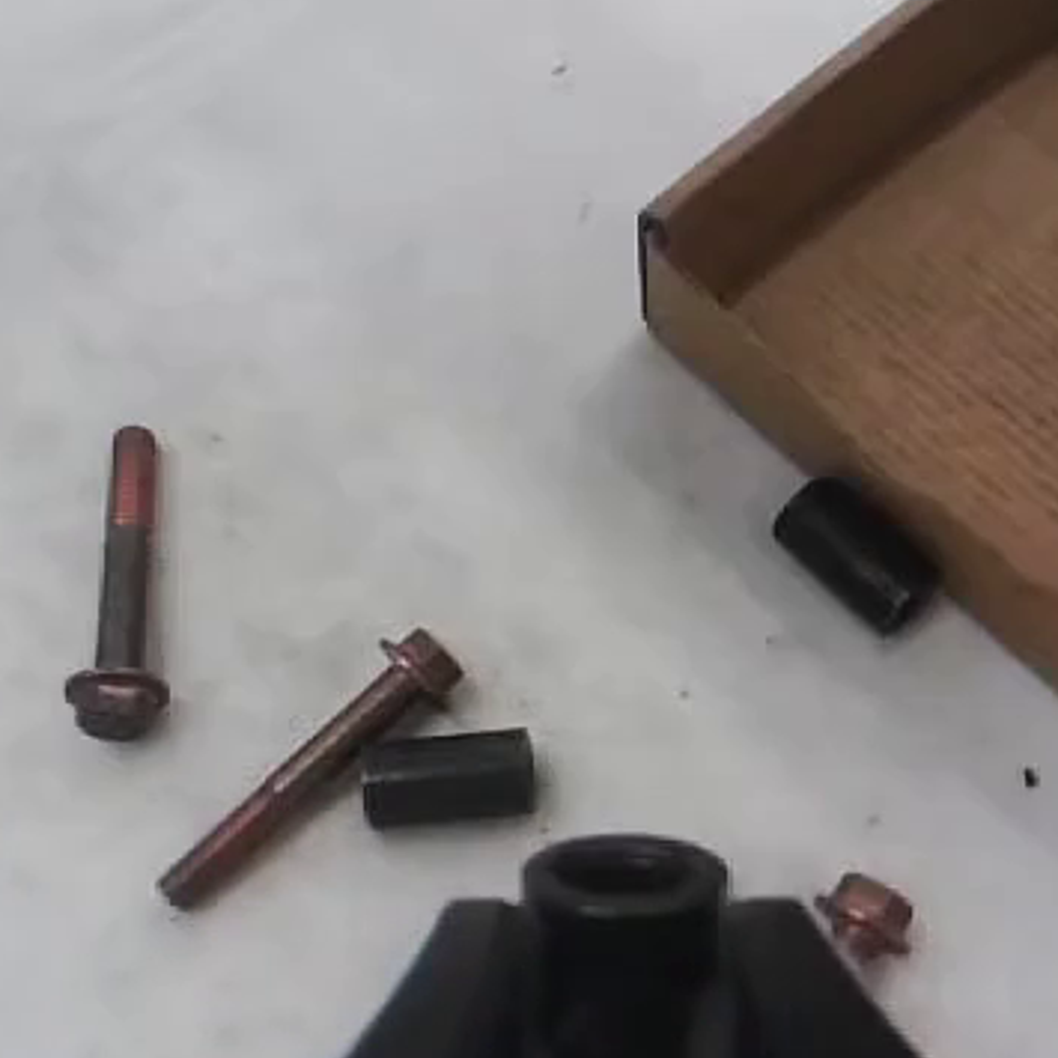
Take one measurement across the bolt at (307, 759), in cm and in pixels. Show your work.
True size ≈ 7.3 cm
Endpoints: (158, 881), (445, 648)
Apparent size = √((445 − 158)² + (881 − 648)²) = 370 px
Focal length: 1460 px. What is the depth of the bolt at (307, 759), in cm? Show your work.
Depth = focal length × true size / apparent size = 1460 × 7.3 / 370 = 28.8 cm
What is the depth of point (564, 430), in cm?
33.7
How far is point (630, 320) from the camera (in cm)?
34.8
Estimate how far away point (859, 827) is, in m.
0.298
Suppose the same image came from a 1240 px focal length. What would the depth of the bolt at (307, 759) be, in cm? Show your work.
Depth = focal length × true size / apparent size = 1240 × 7.3 / 370 = 24.5 cm
